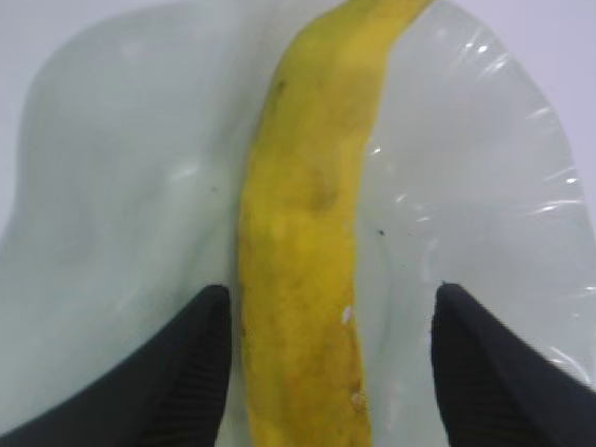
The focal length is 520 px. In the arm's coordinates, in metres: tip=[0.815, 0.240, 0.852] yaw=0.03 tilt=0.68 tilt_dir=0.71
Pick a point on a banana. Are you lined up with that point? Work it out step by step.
Banana: at (305, 391)
Where the gripper would land, going straight down: (258, 296)
Gap right in the picture ≈ 0.013 m
Gap up in the picture ≈ -0.028 m
Picture right, in the arm's axes = (cos(yaw), sin(yaw)) = (cos(0.03), sin(0.03)) = (1.000, 0.030)
Picture up, in the arm's axes = (-sin(yaw), cos(yaw)) = (-0.030, 1.000)
Move = gap right × picture right + gap up × picture up = 0.013 × (1.000, 0.030) + (-0.028) × (-0.030, 1.000) = (0.014, -0.028) m
Target = tip + move = (0.815, 0.240) + (0.014, -0.028) = (0.829, 0.212) m
Distance to move = √(0.014² + (-0.028)²) = 0.031 m
Lined up (within 0.02 m)? 0.031 ≥ 0.02, so no
